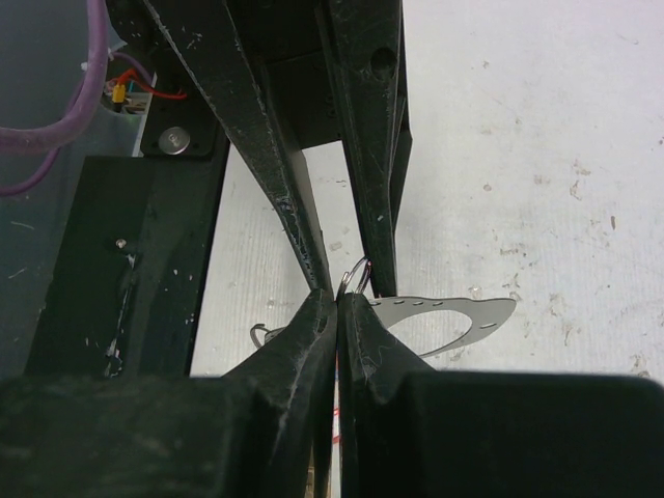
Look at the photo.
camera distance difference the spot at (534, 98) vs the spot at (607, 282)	6.4 cm.
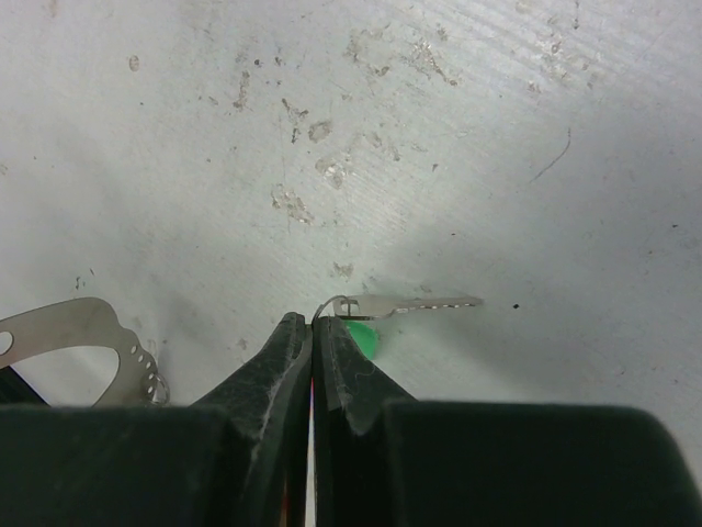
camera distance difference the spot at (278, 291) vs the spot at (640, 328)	5.3 cm.
